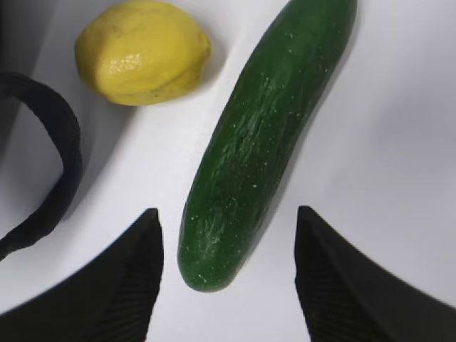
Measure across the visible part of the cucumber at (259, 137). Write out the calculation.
Actual size ≈ 4.0 cm
Edges: (219, 119), (292, 152)
Size in pixels = sqrt((292 - 219)^2 + (152 - 119)^2) = 80 px
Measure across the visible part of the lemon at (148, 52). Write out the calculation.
Actual size ≈ 7.1 cm
Edges: (75, 52), (210, 52)
Size in pixels = 210 - 75 = 135 px
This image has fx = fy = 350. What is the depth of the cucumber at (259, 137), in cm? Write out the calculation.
Distance = focal length * actual size / size in pixels = 350 * 4.0 / 80 = 17.5 cm
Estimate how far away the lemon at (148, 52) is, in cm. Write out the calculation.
Distance = focal length * actual size / size in pixels = 350 * 7.1 / 135 = 18.4 cm
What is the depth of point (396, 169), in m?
0.19
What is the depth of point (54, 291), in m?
0.07
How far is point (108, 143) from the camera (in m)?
0.23
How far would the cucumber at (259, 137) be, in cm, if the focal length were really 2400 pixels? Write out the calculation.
Distance = focal length * actual size / size in pixels = 2400 * 4.0 / 80 = 120.0 cm
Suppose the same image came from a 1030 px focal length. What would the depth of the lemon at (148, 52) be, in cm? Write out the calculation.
Distance = focal length * actual size / size in pixels = 1030 * 7.1 / 135 = 54.2 cm
